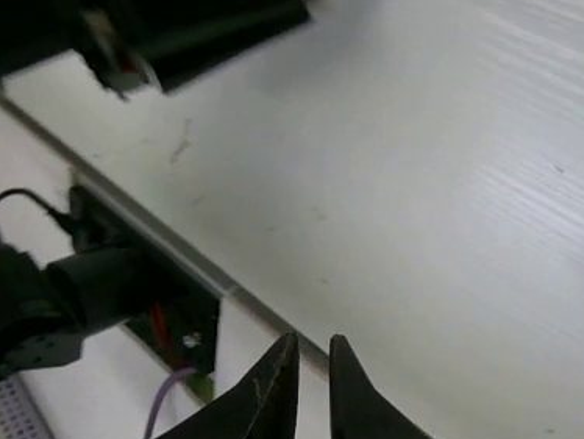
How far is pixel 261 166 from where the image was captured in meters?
0.36

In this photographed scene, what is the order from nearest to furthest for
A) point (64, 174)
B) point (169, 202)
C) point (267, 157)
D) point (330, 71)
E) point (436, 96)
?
point (436, 96)
point (330, 71)
point (267, 157)
point (169, 202)
point (64, 174)

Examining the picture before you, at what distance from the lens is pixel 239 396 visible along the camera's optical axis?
10.4 cm

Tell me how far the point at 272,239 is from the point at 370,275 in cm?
7.7

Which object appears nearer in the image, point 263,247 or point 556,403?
point 556,403

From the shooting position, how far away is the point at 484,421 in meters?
0.29

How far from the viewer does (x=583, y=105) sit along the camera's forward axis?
223mm

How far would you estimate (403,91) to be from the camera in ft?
0.92

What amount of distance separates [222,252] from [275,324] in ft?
0.21

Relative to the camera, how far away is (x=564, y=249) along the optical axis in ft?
0.79

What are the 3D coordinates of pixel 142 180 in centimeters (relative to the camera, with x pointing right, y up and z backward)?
(-11.0, 2.8, -46.8)

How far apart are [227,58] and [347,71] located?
0.06 m

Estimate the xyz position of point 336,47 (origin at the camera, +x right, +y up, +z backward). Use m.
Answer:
(0.022, 0.082, -0.301)

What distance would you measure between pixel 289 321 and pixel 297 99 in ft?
0.46

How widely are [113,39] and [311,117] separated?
11.7 centimetres

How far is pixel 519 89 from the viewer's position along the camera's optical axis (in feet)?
0.79

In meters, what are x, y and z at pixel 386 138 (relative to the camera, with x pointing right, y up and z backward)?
(0.045, 0.038, -0.293)

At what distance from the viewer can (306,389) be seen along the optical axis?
14.93 inches

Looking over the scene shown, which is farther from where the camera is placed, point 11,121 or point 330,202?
point 11,121

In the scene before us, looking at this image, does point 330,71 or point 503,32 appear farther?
point 330,71

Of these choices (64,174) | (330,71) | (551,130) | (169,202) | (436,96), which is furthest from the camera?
(64,174)

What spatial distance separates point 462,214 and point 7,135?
493mm

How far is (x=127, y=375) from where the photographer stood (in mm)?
579
